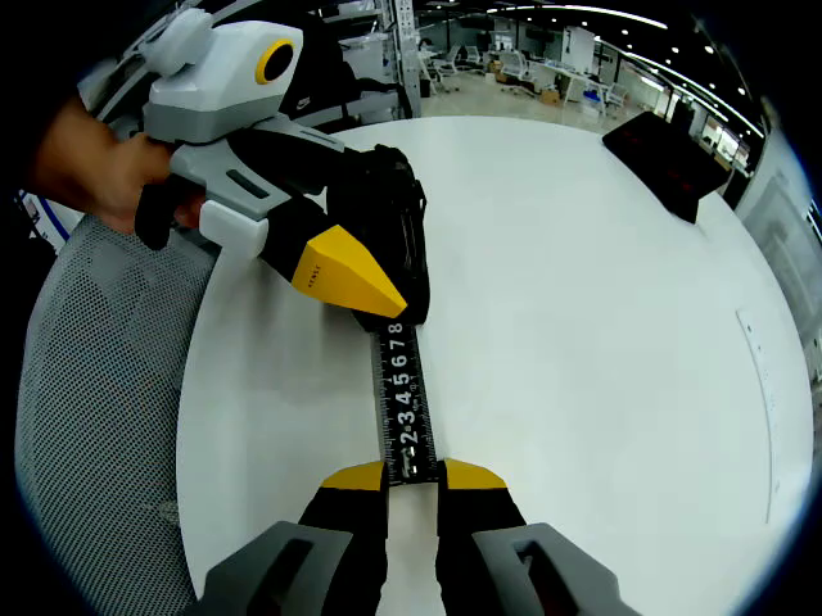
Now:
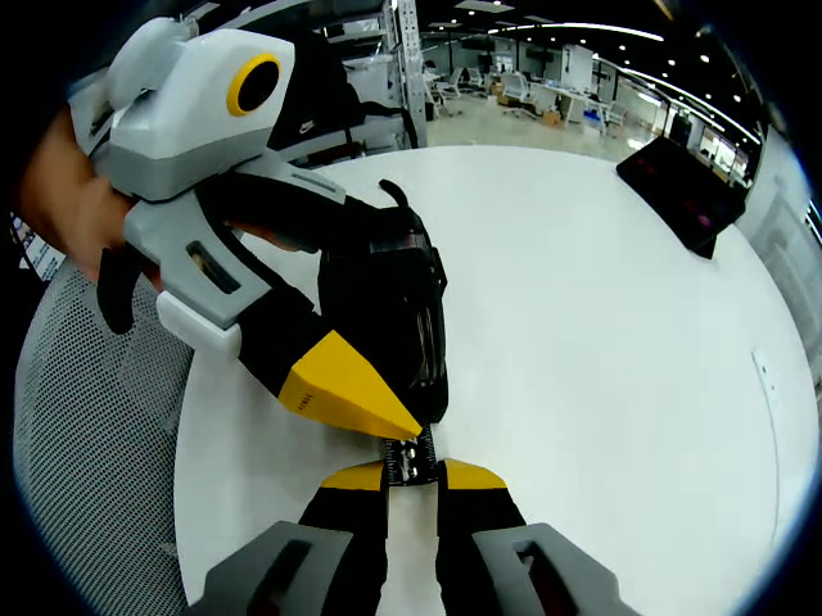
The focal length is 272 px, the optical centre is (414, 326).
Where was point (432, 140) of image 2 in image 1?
[426, 114]
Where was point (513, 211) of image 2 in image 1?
[498, 171]
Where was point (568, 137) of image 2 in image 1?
[566, 116]
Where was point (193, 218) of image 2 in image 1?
[228, 156]
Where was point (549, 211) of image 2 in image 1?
[533, 172]
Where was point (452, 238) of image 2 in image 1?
[441, 191]
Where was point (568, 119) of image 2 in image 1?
[567, 99]
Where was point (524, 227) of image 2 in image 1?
[508, 184]
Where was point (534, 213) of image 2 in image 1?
[519, 173]
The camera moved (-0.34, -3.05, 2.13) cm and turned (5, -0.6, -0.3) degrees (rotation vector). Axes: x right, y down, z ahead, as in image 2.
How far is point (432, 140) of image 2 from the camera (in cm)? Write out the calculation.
In image 1: (426, 114)
Lens distortion: too large to triangulate
Depth ≈ 233.5 cm
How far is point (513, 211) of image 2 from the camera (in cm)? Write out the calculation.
In image 1: (498, 171)
Lens distortion: too large to triangulate
Depth ≈ 24.2 cm
